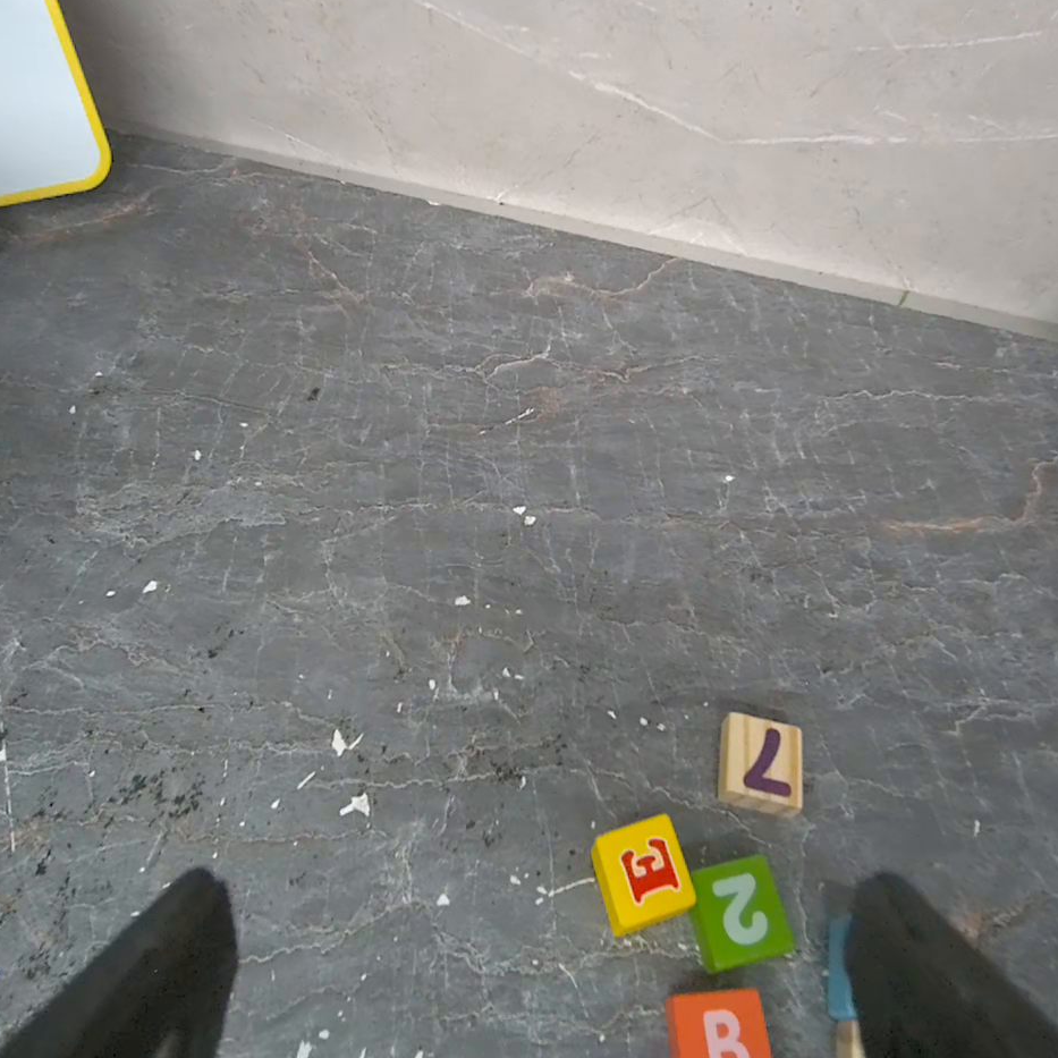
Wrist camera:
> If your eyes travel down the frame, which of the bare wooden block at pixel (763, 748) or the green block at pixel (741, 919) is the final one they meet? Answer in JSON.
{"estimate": "the green block"}
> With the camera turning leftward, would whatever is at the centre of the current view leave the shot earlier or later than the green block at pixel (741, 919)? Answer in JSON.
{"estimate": "later"}
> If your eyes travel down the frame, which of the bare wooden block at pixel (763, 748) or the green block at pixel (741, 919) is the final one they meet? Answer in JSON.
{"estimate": "the green block"}
